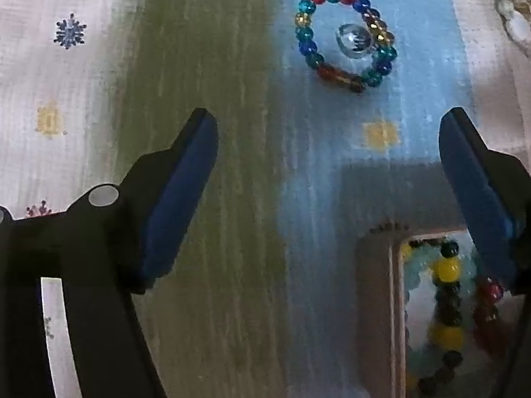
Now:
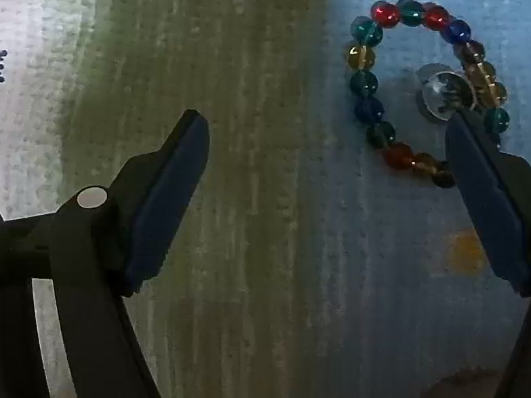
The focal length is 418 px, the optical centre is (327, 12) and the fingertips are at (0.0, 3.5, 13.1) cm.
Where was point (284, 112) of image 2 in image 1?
[259, 51]
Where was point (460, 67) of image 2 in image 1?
[366, 25]
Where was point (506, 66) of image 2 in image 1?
[397, 24]
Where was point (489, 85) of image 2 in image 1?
[384, 35]
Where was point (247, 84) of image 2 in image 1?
[237, 39]
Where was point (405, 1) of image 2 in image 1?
out of view
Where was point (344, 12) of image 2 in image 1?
out of view
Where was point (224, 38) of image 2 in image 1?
[223, 14]
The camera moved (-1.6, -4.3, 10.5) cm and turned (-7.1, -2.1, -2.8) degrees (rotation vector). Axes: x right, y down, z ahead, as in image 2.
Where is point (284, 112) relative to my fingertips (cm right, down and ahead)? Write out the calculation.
Match in image 1: (259, 51)
Lens distortion: small
With the camera's turn undone = (259, 51) rotated by (7.1, 2.1, 2.8) degrees = (274, -4)
Shift in y = -4 - 112 = -116 px
Pixels from centre = -4 - 12 = -16 px
Depth = (focal length * move down - pixels from centre * move ahead) / shift = (418 * (-4.3) - (-16) * 10.5) / (-116) = (-1797.4 - (-168)) / (-116) = -1629.4 / (-116) = 14.0 cm
Right of the camera = (x - centre x) * depth / focal length = (284 - 327) * 14.0 / 418 = -1.4 cm
Down from the camera = (y - centre y) * depth / focal length = (112 - 12) * 14.0 / 418 = 3.3 cm
From the fingertips = (right, down, depth) - fingertips = (-1.4, 3.3, 14.0) - (0.0, 3.5, 13.1) = (-1.4, -0.2, 0.9) cm
Between the fingers? maybe
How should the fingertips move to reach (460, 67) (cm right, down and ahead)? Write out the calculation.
Match in image 1: (366, 25)
Lens distortion: small
With the camera's turn undone = (366, 25) rotated by (7.1, 2.1, 2.8) degrees = (382, -25)
Shift in y = -25 - 67 = -92 px
Pixels from centre = -25 - 12 = -37 px
Depth = (focal length * move down - pixels from centre * move ahead) / shift = (418 * (-4.3) - (-37) * 10.5) / (-92) = (-1797.4 - (-388.5)) / (-92) = -1408.9 / (-92) = 15.3 cm
Right of the camera ~ 5.1 cm
Down from the camera ~ 2.1 cm
From the fingertips = (right, down, depth) - fingertips = (5.1, 2.1, 15.3) - (0.0, 3.5, 13.1) = (5.1, -1.4, 2.2) cm
Between the fingers? no
